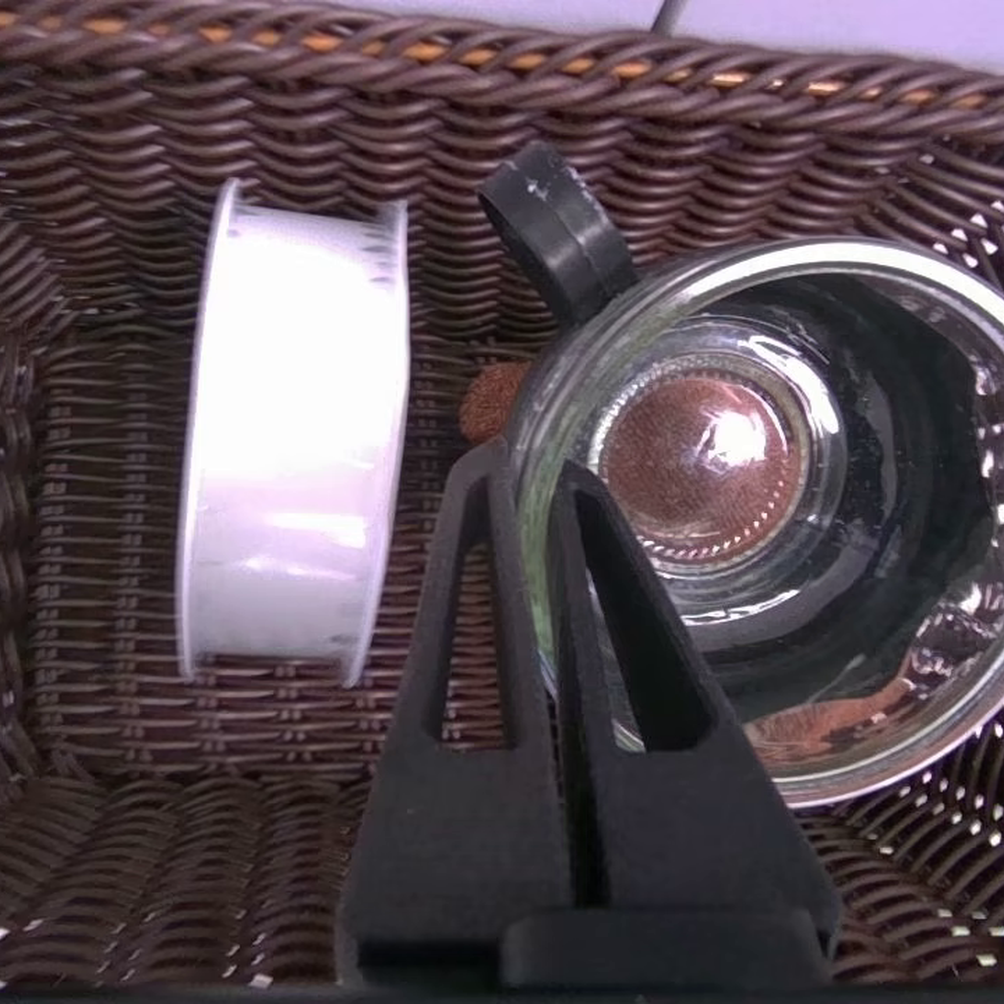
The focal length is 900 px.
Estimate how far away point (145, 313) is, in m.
0.256
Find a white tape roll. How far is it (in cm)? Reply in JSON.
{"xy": [292, 431], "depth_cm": 16.2}
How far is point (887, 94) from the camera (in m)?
0.191
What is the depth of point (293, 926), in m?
0.181
